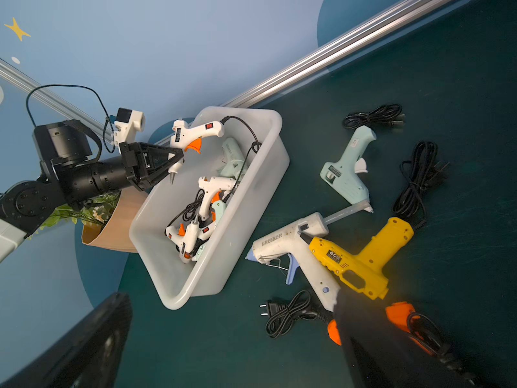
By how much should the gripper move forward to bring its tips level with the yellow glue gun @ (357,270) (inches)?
approximately 6.6 in
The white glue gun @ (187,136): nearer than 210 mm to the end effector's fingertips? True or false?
false
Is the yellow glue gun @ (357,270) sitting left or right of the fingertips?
right
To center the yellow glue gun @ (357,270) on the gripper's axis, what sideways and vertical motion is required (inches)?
7.3 in to the right and 6.2 in down
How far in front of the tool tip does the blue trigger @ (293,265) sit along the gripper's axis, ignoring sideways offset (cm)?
approximately 22.2 cm
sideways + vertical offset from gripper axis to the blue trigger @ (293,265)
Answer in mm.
114 mm to the right and 205 mm down
